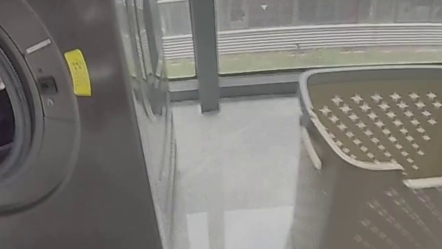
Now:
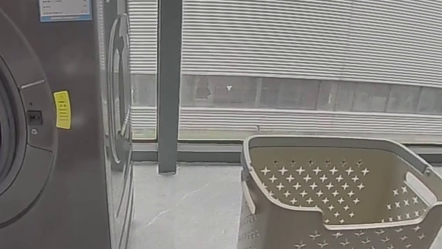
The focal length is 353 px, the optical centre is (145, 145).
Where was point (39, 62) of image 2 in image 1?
[41, 20]
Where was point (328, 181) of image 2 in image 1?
[396, 118]
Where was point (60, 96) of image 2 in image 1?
[73, 56]
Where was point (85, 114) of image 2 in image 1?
[109, 65]
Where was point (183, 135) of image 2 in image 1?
[223, 65]
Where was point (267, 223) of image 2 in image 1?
[335, 181]
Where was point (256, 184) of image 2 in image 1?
[318, 133]
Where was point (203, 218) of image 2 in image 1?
[253, 160]
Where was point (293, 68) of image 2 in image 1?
out of view
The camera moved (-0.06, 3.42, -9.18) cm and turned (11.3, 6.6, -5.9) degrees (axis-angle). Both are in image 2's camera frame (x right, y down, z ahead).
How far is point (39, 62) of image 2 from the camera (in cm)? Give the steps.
Same point in image 1: (41, 20)
Lens distortion: too large to triangulate
Estimated depth: about 45.3 cm
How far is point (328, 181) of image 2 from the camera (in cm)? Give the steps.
Same point in image 1: (396, 118)
Lens distortion: too large to triangulate
Estimated depth: about 73.8 cm
